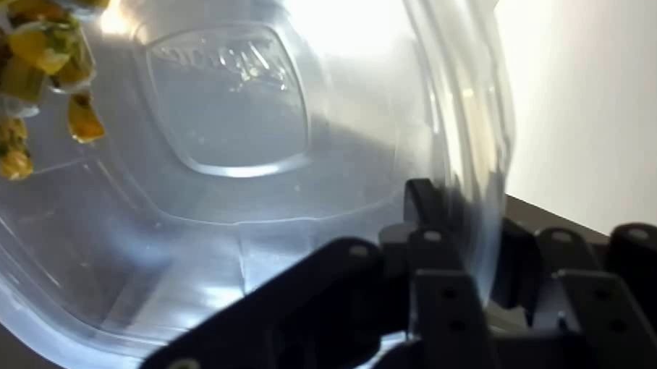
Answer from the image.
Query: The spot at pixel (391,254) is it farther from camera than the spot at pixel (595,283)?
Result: Yes.
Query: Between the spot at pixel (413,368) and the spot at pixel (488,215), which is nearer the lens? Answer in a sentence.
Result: The spot at pixel (413,368) is nearer.
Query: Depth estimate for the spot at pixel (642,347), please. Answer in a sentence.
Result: That's 81 mm.
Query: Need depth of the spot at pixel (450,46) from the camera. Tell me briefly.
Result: Looks like 134 mm.
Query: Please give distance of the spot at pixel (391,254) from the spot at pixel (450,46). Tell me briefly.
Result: Estimated: 55 mm.
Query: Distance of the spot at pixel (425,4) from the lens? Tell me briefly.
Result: Looks like 134 mm.
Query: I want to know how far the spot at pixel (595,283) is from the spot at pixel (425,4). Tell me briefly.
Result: Close to 78 mm.
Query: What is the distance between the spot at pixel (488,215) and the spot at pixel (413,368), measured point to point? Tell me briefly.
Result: Roughly 65 mm.
